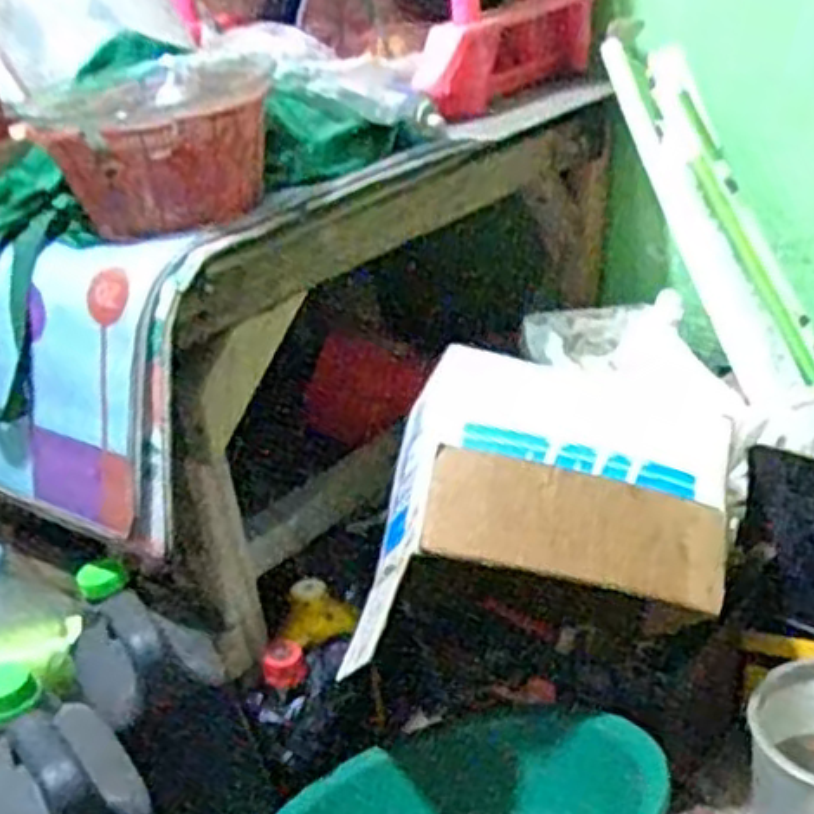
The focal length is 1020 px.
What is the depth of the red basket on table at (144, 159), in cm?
84.4
